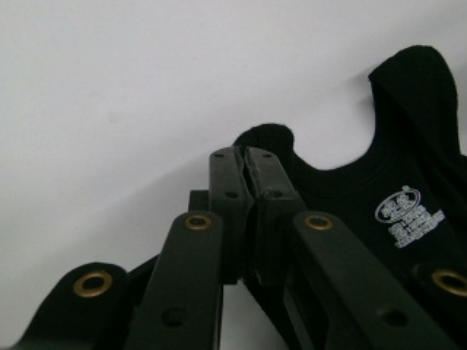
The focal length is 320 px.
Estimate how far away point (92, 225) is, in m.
0.15
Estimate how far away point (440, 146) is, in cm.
17.5
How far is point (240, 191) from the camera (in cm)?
9.1
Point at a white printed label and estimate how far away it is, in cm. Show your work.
Location: (409, 204)
Edge pixels: (394, 194), (423, 235)
Span in pixels = sqrt((423 - 394)^2 + (235 - 194)^2) = 50 px
True span: about 2.4 cm
Depth = focal length * true span / span in pixels = 320 * 2.4 / 50 = 15.4 cm
